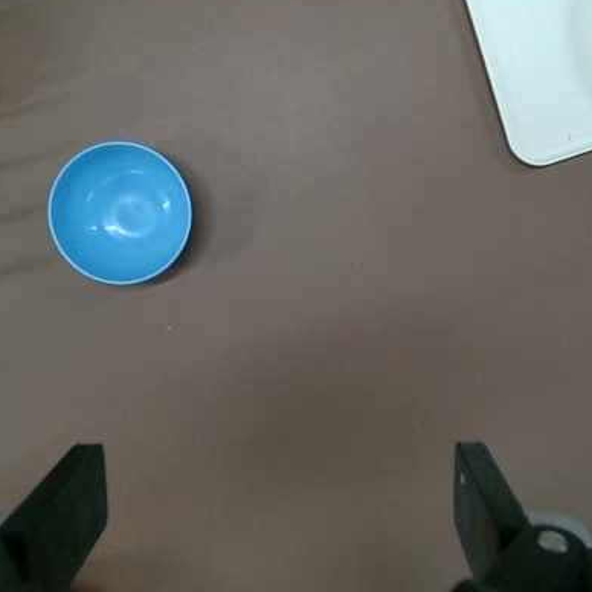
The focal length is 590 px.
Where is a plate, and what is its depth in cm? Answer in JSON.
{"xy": [119, 211], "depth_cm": 59.8}
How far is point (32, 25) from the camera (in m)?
0.598
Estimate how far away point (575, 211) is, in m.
0.620
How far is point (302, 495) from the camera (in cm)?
63.1
